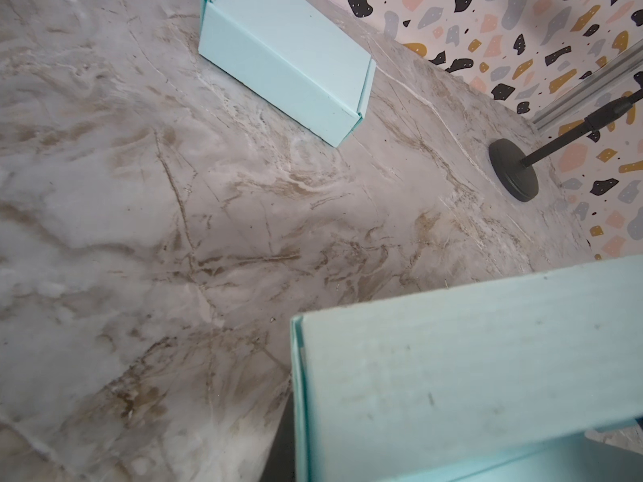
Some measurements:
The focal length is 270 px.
Before grasping the box at [271, 42], does the gripper need to go left?
=> yep
How far forward, along the gripper's axis, is the box at [271, 42] from the tips of the jaws? A rough figure will do.
=> 22 centimeters
wrist camera: gripper needs up or down to point at the box at [271, 42]?
=> up
